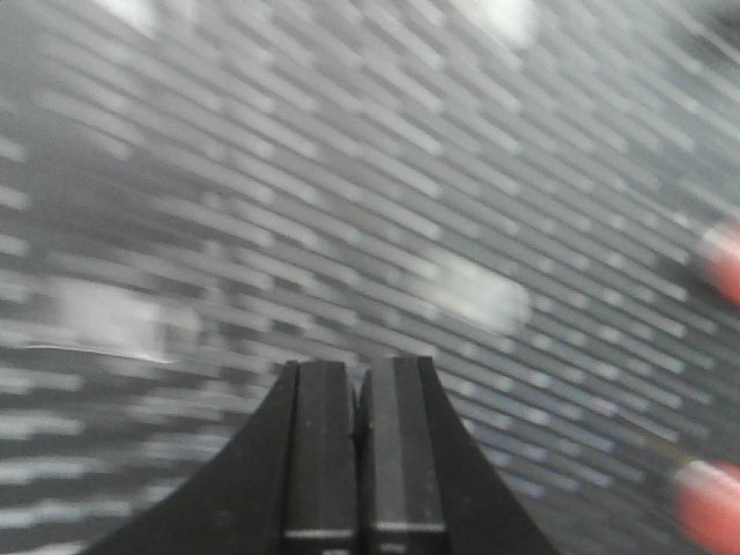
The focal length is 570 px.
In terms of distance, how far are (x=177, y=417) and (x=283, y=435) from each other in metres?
0.126

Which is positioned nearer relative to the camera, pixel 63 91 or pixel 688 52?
pixel 63 91

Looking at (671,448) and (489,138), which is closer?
(489,138)

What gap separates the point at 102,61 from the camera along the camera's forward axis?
173 millimetres

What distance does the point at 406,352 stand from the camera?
226 mm

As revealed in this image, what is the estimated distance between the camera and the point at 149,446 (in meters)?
0.194

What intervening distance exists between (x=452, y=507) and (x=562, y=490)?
0.739ft

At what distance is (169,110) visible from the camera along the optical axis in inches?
7.20

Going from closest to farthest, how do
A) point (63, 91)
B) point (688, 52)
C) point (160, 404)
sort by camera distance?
point (63, 91)
point (160, 404)
point (688, 52)

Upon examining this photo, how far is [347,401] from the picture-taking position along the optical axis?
0.096 metres

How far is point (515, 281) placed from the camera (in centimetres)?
24.3

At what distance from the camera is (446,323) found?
0.763 ft

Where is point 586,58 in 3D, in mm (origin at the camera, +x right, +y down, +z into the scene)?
(96, -81, 239)

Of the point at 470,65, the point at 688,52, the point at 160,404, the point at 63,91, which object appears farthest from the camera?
the point at 688,52

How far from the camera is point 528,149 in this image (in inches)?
9.35

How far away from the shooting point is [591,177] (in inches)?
9.87

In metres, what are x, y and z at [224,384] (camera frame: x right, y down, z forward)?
(-0.046, 0.047, 0.200)

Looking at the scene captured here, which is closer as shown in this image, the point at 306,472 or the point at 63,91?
the point at 306,472

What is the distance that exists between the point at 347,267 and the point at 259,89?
0.231 ft

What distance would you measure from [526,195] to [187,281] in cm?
14.1

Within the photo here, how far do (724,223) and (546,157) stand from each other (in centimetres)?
11.5

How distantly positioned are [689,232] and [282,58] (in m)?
0.212

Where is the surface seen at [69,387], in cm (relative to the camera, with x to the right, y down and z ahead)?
(-9.0, 4.3, 18.1)
